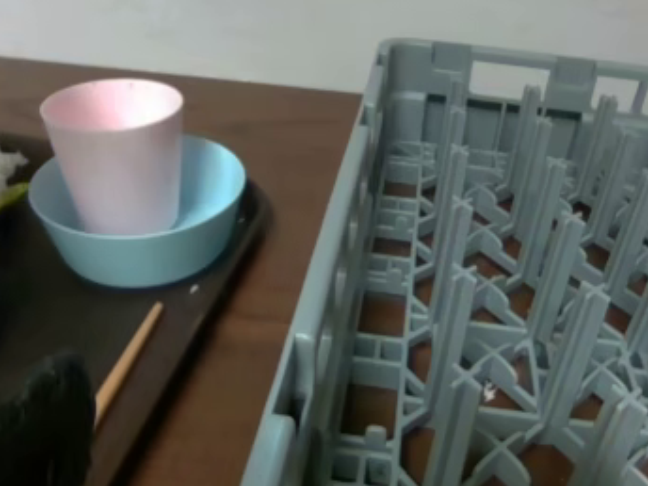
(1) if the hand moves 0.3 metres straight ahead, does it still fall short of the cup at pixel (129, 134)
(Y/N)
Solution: N
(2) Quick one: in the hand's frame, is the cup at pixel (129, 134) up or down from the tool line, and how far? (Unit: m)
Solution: 0.039 metres down
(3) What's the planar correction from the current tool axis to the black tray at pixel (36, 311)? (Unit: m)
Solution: 0.181 metres left, 0.125 metres down
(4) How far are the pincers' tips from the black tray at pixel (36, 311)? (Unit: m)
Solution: 0.289 metres
